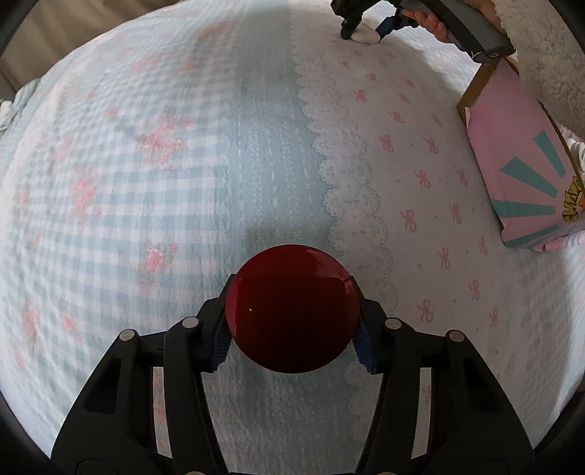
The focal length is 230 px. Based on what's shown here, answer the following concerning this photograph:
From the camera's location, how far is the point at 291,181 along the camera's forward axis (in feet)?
0.485

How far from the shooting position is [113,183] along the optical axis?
5.67 inches

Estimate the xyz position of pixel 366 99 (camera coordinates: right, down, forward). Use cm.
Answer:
(6.8, -11.7, 17.4)

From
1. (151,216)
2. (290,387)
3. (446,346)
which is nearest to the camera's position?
(446,346)

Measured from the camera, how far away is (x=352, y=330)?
0.083 meters

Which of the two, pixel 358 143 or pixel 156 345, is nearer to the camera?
pixel 156 345

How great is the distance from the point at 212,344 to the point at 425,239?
0.143 meters

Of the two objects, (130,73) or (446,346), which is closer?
(446,346)

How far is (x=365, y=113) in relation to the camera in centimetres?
16.8

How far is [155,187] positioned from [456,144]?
265 millimetres

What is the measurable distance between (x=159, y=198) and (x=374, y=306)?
15.2 centimetres

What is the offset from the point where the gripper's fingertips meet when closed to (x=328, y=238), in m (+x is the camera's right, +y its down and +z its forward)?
(0.023, -0.028, 0.006)

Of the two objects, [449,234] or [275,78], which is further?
[275,78]

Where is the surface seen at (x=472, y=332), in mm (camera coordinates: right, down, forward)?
(139, 82, 117)

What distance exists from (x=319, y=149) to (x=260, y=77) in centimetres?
10.5

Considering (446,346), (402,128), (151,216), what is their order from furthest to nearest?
(402,128)
(151,216)
(446,346)

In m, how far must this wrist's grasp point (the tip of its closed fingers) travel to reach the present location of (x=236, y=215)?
0.055

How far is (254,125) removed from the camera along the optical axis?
16.2cm

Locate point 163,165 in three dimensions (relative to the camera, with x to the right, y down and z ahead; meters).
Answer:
(-0.100, -0.048, 0.150)

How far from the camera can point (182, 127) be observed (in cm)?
16.2

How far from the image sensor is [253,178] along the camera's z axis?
5.82 inches

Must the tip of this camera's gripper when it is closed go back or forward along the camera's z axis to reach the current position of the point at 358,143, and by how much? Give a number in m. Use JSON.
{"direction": "forward", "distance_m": 0.028}

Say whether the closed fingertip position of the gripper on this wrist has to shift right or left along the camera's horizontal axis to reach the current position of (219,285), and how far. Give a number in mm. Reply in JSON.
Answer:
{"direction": "left", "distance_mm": 43}

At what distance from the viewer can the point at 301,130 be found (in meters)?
0.161

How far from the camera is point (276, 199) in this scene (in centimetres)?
14.4

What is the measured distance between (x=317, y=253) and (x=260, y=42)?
0.267m

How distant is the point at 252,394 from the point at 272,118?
19.7 centimetres
